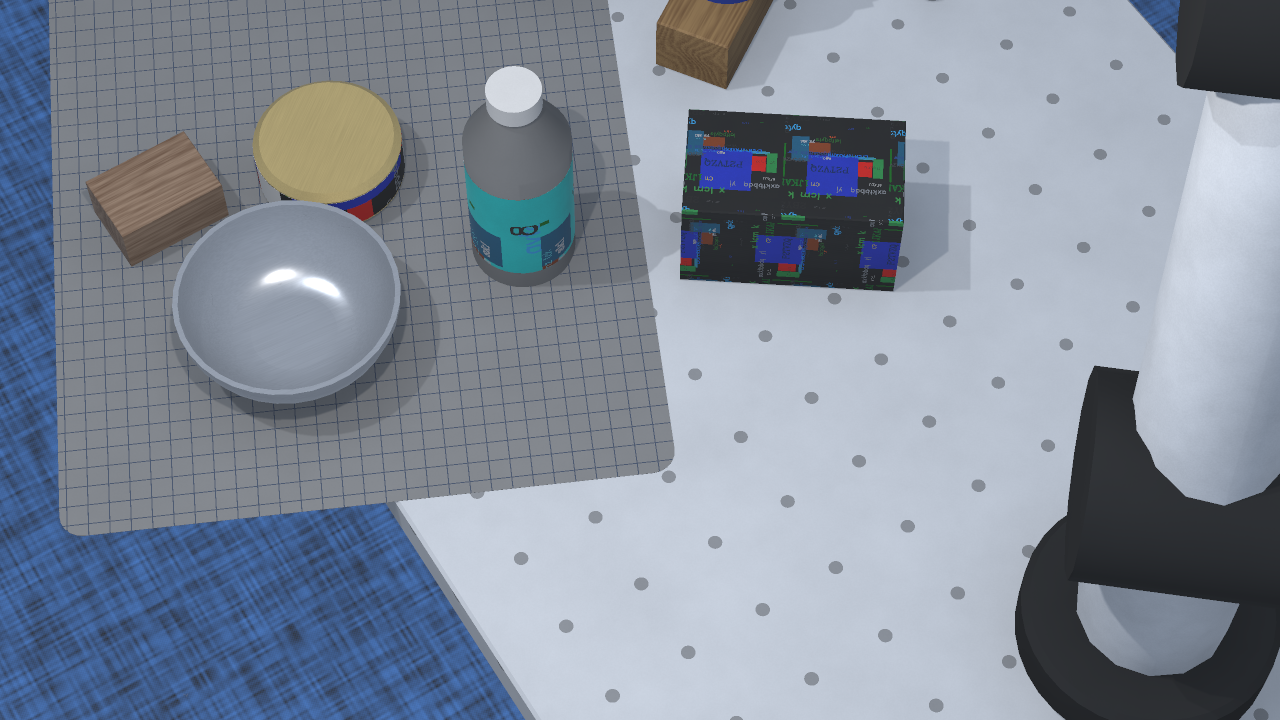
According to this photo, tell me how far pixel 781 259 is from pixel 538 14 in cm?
23.9

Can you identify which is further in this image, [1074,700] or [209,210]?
[209,210]

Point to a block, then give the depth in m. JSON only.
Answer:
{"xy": [157, 198], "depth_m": 1.535}

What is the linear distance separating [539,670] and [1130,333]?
387 mm

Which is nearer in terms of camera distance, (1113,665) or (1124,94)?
(1113,665)

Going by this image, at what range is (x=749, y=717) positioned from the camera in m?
1.413

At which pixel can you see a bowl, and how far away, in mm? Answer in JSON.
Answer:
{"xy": [287, 301], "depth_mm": 1534}

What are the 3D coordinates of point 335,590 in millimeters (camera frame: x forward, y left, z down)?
(2341, 262, 198)

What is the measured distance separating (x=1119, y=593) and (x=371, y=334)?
1.451 feet

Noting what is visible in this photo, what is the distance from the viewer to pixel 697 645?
143.3 cm

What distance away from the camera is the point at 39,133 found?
2580 mm

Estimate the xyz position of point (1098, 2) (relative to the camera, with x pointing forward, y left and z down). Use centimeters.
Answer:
(164.5, -27.7, -21.6)

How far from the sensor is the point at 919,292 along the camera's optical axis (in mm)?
1542

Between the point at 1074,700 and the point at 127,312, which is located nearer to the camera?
the point at 1074,700

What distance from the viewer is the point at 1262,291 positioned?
1147mm

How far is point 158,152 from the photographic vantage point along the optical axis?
1551 mm

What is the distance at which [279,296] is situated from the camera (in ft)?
5.037

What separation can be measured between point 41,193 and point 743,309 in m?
1.190

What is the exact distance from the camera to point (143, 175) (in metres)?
1.543
